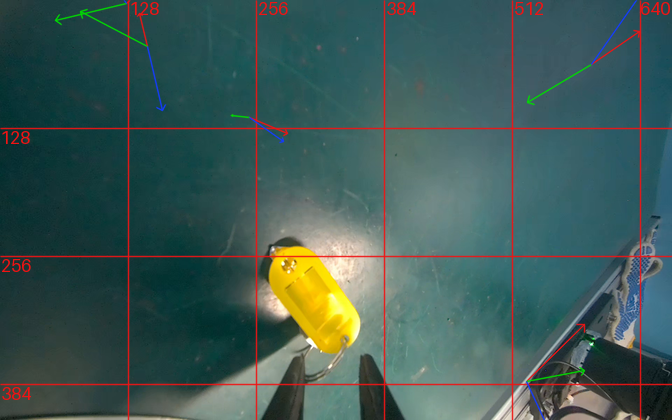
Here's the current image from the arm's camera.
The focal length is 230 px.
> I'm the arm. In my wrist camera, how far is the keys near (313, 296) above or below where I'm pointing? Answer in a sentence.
The end-effector-frame vertical offset from the gripper line to the keys near (313, 296) comes out to 0.026 metres up.
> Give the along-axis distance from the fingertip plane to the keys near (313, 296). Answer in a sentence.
The remaining forward travel before the fingers are even with the keys near (313, 296) is 0.011 metres.
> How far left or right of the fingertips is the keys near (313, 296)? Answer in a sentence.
I need to move sideways to line up with the keys near (313, 296), and the move is 0.005 metres to the left.
